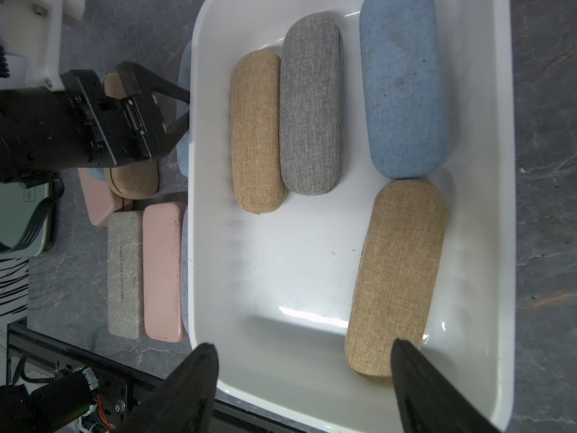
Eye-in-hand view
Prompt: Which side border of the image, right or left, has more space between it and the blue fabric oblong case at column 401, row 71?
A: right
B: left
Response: B: left

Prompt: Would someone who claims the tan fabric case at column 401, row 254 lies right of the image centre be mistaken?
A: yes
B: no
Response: B: no

